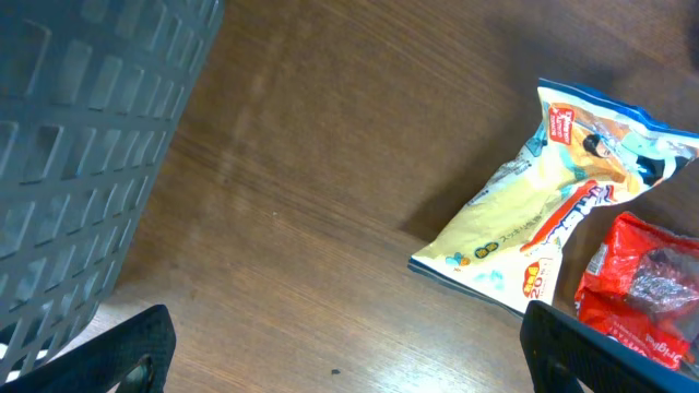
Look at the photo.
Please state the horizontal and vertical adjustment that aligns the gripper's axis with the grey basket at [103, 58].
left 110 mm and up 59 mm

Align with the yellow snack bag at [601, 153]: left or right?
right

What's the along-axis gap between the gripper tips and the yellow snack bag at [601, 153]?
154 mm

